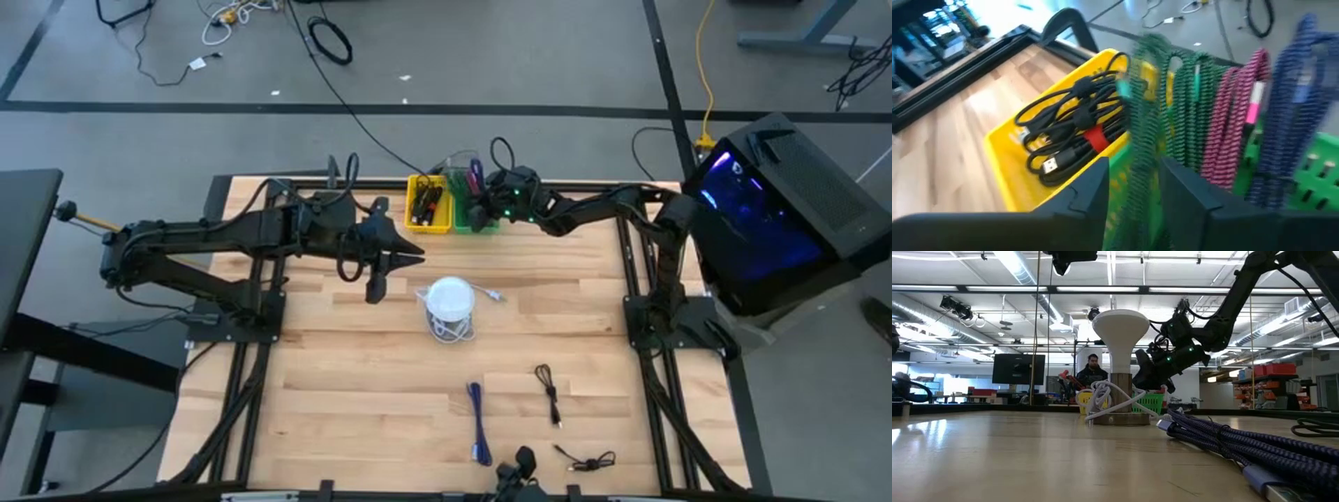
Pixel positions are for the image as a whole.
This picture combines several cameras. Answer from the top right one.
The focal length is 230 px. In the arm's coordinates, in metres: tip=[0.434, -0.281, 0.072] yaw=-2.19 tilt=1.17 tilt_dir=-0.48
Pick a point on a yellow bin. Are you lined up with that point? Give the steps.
Yellow bin: at (1024, 174)
Where the gripper would land if it went straight down: (1148, 192)
Error right in the image ≈ -0.112 m
Error up in the image ≈ 0.049 m
Image right, in the arm's axes = (cos(yaw), sin(yaw)) = (cos(-2.19), sin(-2.19)) = (-0.580, -0.814)
Image up, in the arm's axes = (-sin(yaw), cos(yaw)) = (0.814, -0.580)
Move = error right × image right + error up × image up = -0.112 × (-0.580, -0.814) + 0.049 × (0.814, -0.580) = (0.105, 0.063) m
New position = tip + move = (0.434, -0.281) + (0.105, 0.063) = (0.539, -0.218) m
Length of the move = √(0.105² + 0.063²) = 0.122 m
Lined up (within 0.02 m)? 0.122 ≥ 0.02, so no
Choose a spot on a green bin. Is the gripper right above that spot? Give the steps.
Green bin: at (1311, 168)
Where the gripper would land if it went straight down: (1148, 192)
Error right in the image ≈ 0.088 m
Error up in the image ≈ 0.007 m
Image right, in the arm's axes = (cos(yaw), sin(yaw)) = (cos(-2.19), sin(-2.19)) = (-0.580, -0.814)
Image up, in the arm's axes = (-sin(yaw), cos(yaw)) = (0.814, -0.580)
Move = error right × image right + error up × image up = 0.088 × (-0.580, -0.814) + 0.007 × (0.814, -0.580) = (-0.045, -0.076) m
New position = tip + move = (0.434, -0.281) + (-0.045, -0.076) = (0.389, -0.357) m
Length of the move = √((-0.045)² + (-0.076)²) = 0.088 m
Lined up (within 0.02 m)? 0.088 ≥ 0.02, so no
